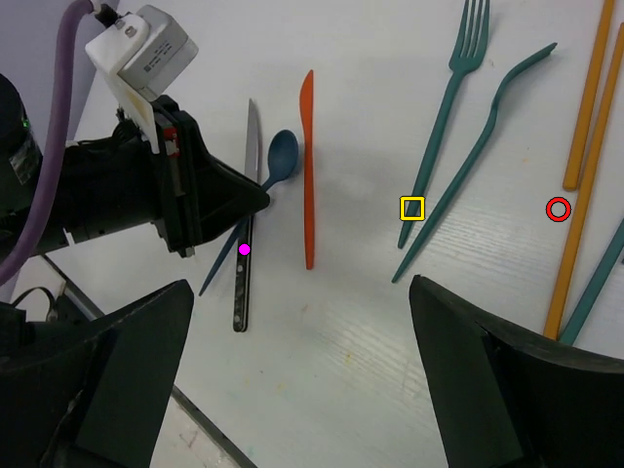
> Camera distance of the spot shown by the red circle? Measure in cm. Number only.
22.1
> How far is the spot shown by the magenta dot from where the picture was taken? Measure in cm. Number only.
36.2
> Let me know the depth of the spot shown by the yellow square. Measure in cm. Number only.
27.2
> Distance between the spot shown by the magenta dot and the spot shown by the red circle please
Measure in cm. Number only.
25.2
